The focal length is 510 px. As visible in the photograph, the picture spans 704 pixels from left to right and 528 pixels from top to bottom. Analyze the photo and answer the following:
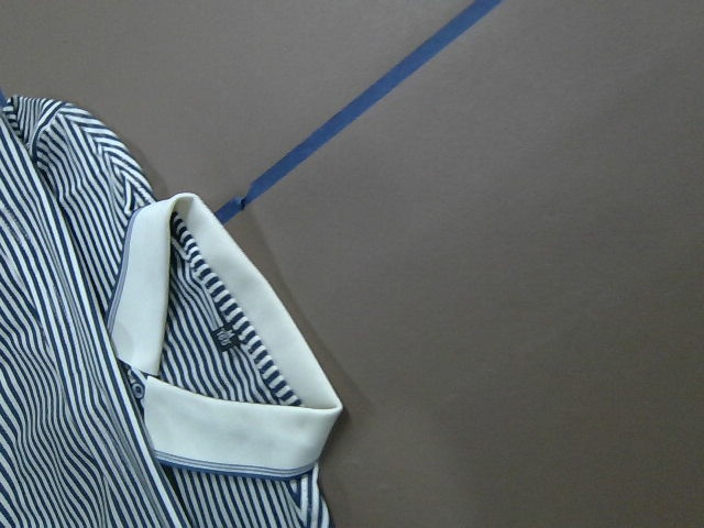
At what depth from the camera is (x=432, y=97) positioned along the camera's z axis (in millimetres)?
276

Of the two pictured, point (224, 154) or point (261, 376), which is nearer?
point (261, 376)

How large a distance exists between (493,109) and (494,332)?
0.379 ft

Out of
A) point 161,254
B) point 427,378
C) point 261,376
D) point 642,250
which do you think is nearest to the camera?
point 642,250

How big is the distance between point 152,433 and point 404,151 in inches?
8.94

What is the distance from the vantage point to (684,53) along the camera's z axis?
0.24 meters

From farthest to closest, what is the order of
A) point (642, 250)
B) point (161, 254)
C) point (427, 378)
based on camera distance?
point (161, 254) → point (427, 378) → point (642, 250)

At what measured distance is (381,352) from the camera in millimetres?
277

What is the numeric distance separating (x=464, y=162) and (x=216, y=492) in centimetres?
23.7

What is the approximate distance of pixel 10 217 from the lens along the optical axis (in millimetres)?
360

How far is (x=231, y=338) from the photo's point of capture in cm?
29.9

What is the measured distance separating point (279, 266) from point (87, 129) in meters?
0.18

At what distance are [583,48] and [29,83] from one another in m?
0.38

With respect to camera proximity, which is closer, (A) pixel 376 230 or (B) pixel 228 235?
(A) pixel 376 230

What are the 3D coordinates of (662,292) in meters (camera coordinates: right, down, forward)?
(0.143, 0.014, 0.235)

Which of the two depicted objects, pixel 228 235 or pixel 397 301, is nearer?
pixel 397 301

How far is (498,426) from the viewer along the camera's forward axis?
0.836 feet

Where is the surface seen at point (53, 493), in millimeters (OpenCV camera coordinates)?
(-203, 157, 343)

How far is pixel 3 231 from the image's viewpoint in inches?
14.18

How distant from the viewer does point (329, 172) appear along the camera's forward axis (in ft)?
0.96

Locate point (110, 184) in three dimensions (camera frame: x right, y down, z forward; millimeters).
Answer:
(-162, -52, 339)

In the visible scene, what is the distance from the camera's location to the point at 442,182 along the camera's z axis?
0.890ft

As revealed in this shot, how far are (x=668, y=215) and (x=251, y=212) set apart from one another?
221 mm
